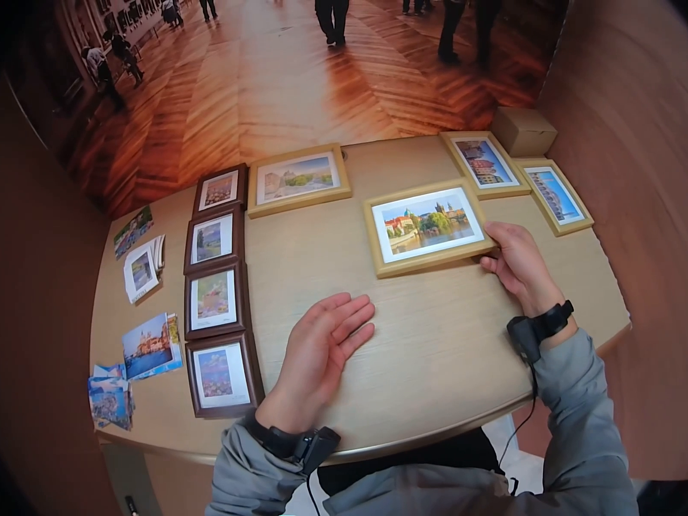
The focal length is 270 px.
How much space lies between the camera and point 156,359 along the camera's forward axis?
36.2cm

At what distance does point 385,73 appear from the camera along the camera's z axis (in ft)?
1.30

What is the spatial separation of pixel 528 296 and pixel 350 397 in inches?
11.06

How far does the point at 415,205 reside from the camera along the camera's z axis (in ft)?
1.41

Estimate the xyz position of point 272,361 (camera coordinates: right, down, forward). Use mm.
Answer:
(-106, 150, 356)

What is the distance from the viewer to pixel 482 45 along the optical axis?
0.33m

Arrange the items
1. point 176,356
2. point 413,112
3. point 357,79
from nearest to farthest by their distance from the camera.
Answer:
point 176,356
point 357,79
point 413,112

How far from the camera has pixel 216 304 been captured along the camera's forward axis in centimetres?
38.5

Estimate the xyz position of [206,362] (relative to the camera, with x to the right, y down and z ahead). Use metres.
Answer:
(-0.211, 0.156, 0.342)

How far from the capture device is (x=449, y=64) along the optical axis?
380mm

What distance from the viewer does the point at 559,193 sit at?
44.3cm

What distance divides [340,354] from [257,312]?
0.15 metres

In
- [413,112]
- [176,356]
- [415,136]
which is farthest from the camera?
[415,136]

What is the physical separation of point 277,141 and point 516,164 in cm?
52.5

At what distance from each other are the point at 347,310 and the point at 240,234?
0.793 feet

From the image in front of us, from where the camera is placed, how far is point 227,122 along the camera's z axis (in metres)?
0.43

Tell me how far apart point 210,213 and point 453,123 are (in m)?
0.56

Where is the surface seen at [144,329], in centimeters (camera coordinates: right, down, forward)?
(-38.9, 13.5, 39.1)

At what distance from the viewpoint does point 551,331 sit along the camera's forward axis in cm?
26.8

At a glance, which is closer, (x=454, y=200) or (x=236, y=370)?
(x=236, y=370)

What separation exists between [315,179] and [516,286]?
40.3cm

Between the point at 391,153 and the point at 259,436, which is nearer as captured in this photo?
the point at 259,436

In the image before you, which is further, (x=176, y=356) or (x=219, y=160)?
(x=219, y=160)
